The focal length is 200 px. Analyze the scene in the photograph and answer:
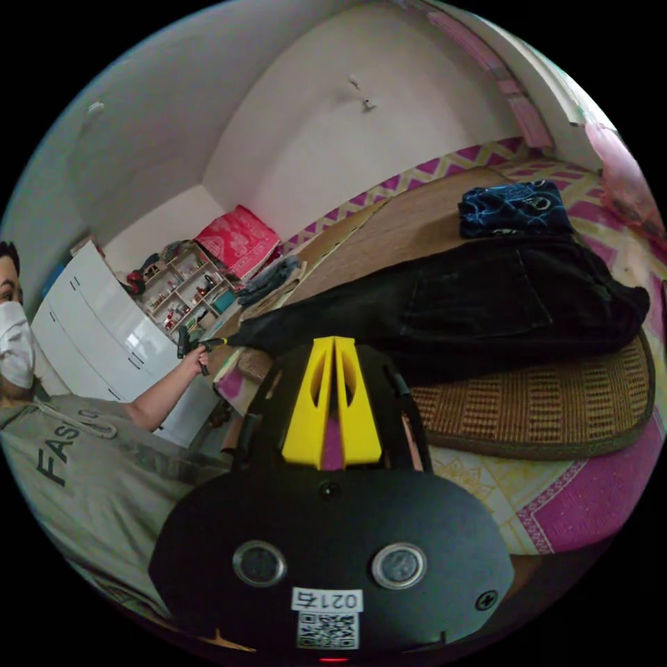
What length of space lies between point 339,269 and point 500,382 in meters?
0.648

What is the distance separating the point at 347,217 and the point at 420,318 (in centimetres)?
217.5

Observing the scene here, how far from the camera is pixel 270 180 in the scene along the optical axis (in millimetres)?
1973

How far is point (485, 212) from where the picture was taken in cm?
33.4

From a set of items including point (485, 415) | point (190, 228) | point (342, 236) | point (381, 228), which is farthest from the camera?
point (190, 228)

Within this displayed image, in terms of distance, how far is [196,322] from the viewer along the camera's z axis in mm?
2356

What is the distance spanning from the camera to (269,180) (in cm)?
197.5

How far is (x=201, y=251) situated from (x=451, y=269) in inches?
124.80

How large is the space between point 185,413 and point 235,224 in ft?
8.667

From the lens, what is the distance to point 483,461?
13.4cm

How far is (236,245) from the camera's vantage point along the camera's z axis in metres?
2.391

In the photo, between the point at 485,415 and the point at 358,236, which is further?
the point at 358,236

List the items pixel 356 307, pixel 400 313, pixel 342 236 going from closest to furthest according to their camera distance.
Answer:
pixel 400 313, pixel 356 307, pixel 342 236

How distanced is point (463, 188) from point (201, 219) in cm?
346.2

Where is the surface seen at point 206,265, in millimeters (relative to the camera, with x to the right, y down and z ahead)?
(-1890, -1100, 2379)

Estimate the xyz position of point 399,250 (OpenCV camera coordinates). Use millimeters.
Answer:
(183, -268, 535)

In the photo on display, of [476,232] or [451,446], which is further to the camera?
[476,232]

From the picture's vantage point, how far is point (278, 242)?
2.683 metres

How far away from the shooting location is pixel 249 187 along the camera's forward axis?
7.059 feet

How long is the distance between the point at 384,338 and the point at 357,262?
18.27 inches

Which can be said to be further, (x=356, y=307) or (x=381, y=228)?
(x=381, y=228)

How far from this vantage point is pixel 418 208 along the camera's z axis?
809 millimetres

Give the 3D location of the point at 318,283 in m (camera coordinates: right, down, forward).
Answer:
(-0.073, -0.225, 0.744)
